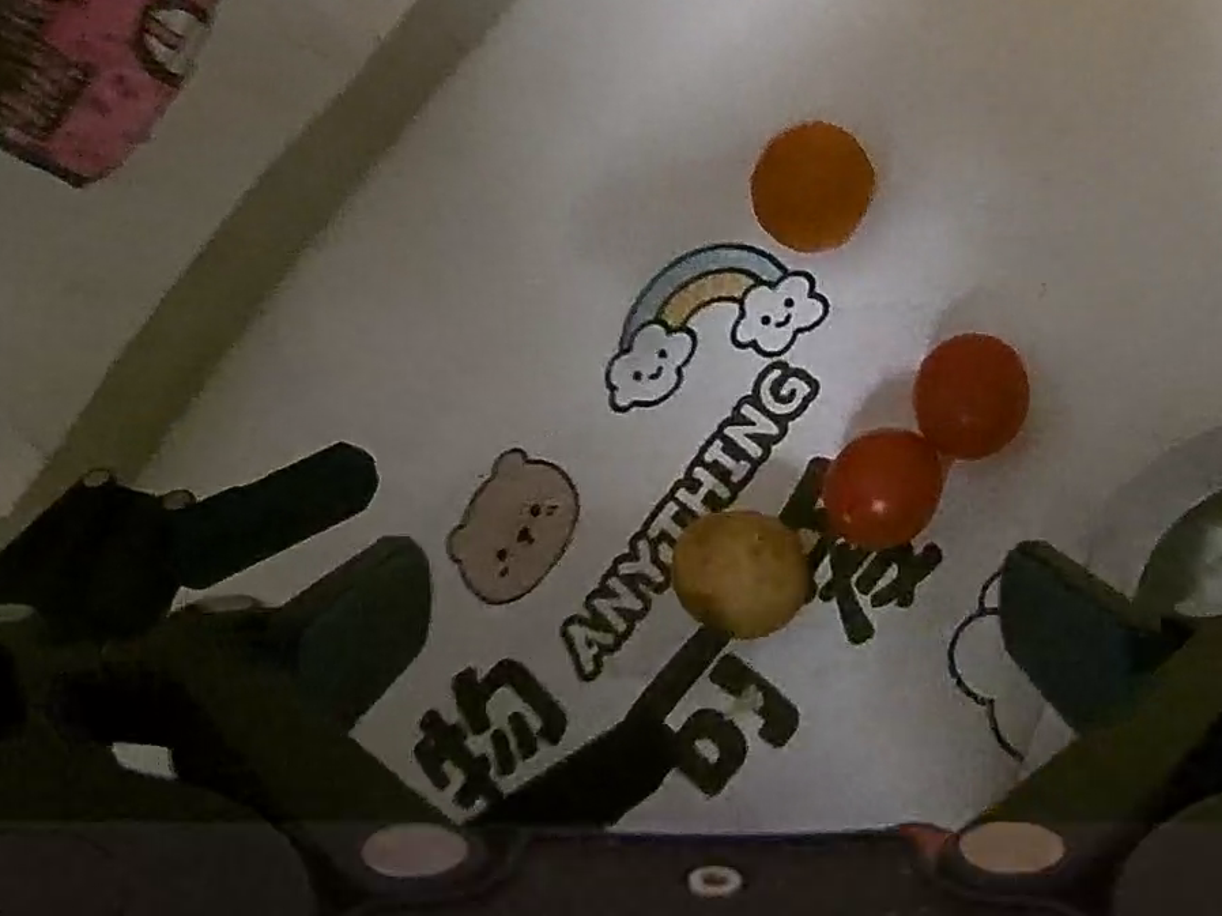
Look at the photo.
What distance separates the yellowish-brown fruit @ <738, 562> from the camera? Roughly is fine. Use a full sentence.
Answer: Relative to the camera, the yellowish-brown fruit @ <738, 562> sits at a depth of 20cm.
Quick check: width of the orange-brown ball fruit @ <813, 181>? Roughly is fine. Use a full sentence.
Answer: The physical width of the orange-brown ball fruit @ <813, 181> comes out to 3cm.
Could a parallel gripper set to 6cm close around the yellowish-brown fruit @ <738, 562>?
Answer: yes
